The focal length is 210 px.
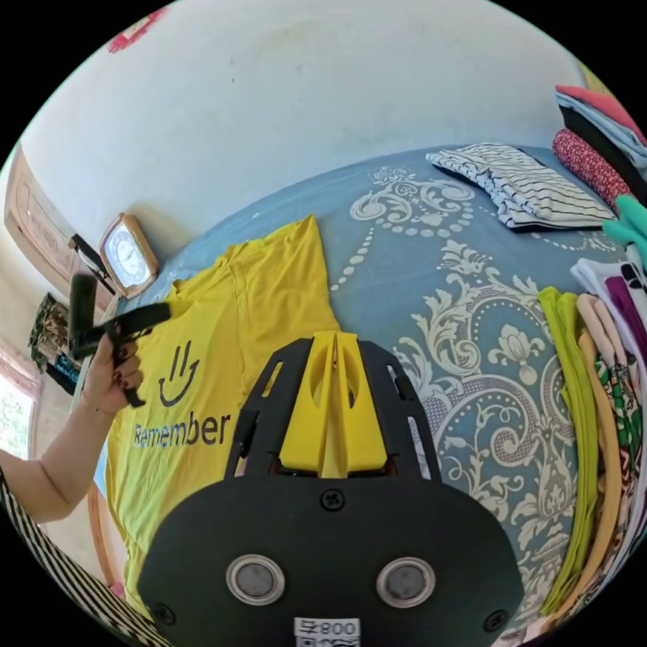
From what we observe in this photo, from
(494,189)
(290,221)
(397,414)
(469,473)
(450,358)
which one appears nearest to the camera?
(397,414)

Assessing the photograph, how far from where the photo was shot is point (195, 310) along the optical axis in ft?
1.40

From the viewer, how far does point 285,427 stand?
0.07 meters

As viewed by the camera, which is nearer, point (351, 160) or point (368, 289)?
point (368, 289)

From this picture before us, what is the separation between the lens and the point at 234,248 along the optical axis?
47.4 centimetres

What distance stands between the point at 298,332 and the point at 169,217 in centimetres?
89.7

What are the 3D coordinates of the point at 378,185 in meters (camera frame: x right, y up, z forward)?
(0.122, 0.322, 0.418)

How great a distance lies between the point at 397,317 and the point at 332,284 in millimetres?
111

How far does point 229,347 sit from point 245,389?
0.09 meters

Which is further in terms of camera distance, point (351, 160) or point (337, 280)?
point (351, 160)

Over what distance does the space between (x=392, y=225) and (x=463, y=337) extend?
226 mm

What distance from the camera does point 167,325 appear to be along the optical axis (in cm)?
46.2

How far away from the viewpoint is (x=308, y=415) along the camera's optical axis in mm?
71

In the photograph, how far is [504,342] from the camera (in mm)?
159

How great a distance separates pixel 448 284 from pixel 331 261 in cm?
17.9

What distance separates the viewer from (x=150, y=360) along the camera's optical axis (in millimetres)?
423

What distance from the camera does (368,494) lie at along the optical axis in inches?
1.65

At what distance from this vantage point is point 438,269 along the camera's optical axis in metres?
0.24

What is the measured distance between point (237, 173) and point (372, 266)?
0.65 m

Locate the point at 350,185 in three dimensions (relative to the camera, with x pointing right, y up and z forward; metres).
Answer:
(0.065, 0.353, 0.466)

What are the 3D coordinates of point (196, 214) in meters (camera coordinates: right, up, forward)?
(-0.516, 0.449, 0.698)

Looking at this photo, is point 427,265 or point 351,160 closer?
point 427,265

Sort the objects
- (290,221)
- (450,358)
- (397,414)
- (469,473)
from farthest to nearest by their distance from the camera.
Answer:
(290,221) → (450,358) → (469,473) → (397,414)
